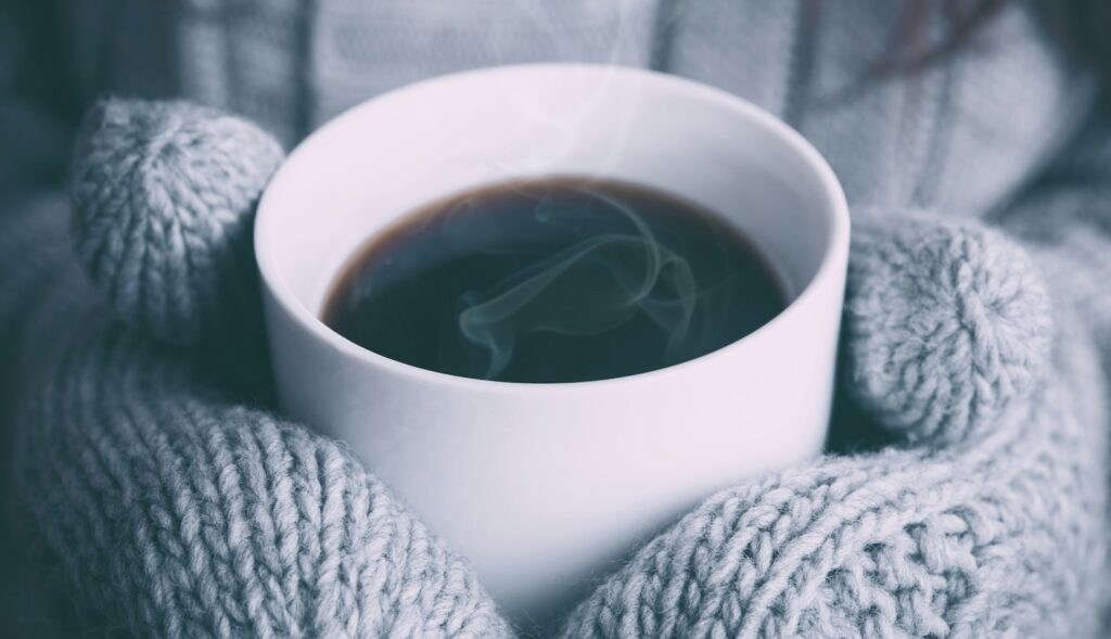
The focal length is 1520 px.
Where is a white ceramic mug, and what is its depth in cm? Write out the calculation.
Position in the image: (584, 434)
Opposite edges: (264, 286), (832, 345)
Size in the image = sqrt((832 - 264)**2 + (345 - 286)**2) = 571 px
Actual size ~ 8.7 cm
Distance = focal length * actual size / size in the image = 1520 * 8.7 / 571 = 23.2 cm
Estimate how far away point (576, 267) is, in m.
0.278
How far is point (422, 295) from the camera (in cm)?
27.3
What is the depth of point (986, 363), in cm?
23.8
